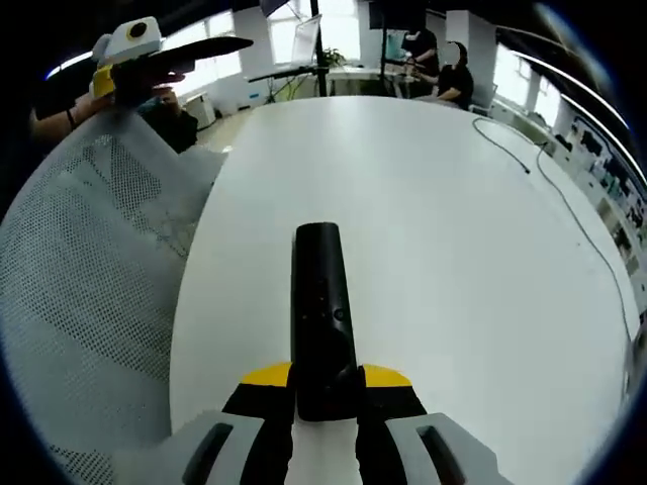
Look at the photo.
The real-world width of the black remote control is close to 4 cm.
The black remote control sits 13 cm from the camera.
